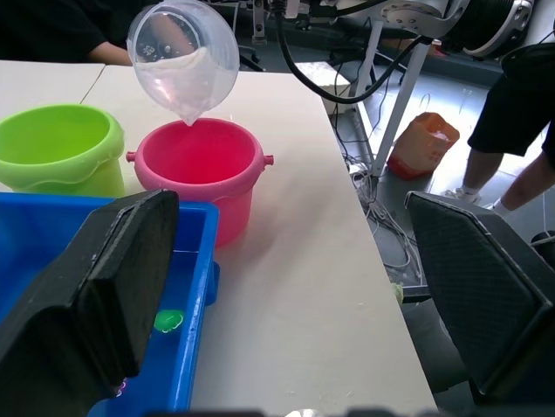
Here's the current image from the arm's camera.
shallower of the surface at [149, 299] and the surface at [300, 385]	The surface at [149, 299]
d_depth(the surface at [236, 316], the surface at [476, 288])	9 inches
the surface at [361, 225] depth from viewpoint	15 inches
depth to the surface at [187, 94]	13 inches
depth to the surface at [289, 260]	13 inches
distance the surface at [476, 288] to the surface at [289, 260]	11 inches
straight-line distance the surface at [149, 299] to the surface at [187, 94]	11 inches
